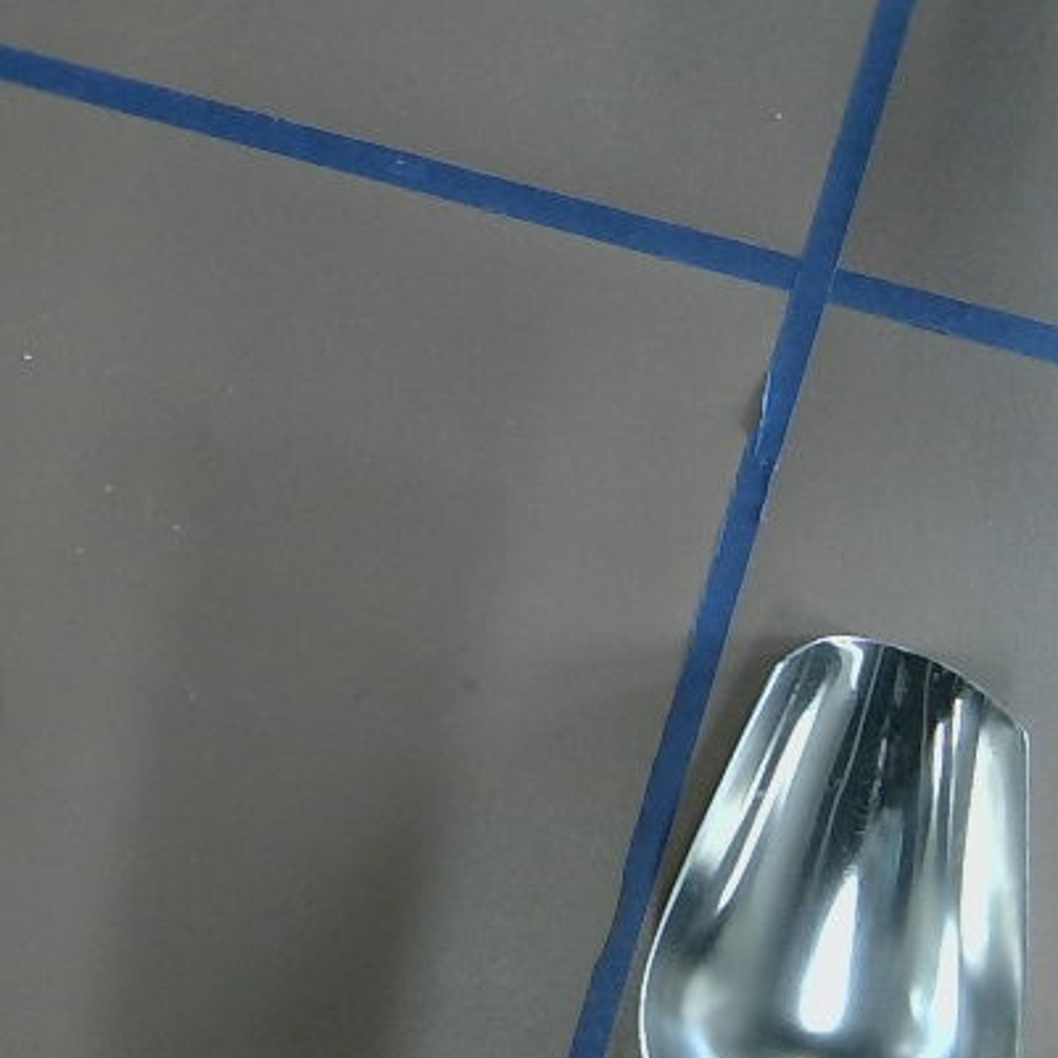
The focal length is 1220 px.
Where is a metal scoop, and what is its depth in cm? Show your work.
Pixel: (845, 914)
Edge pixels: (660, 918), (1025, 918)
Size in the image = 1025 − 660 = 365 px
True size ≈ 9.8 cm
Distance from the camera = focal length × true size / size in the image = 1220 × 9.8 / 365 = 32.8 cm
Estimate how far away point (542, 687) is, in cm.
35.1
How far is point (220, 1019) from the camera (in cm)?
36.0
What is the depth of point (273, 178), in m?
0.352
